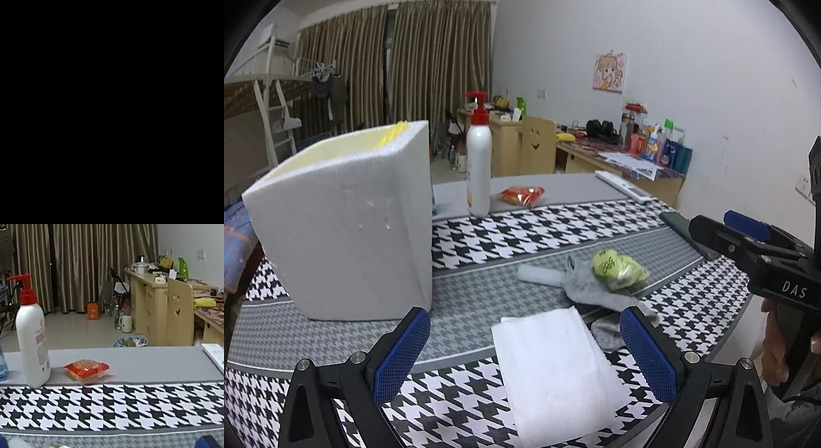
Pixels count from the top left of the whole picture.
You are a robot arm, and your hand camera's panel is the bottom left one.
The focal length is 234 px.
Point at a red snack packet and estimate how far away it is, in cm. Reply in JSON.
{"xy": [86, 370], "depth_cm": 41.9}
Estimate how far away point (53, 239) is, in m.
3.35
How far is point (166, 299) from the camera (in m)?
1.74
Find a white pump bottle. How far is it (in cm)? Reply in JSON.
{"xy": [32, 339], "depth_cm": 37.7}
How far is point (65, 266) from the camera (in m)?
3.50
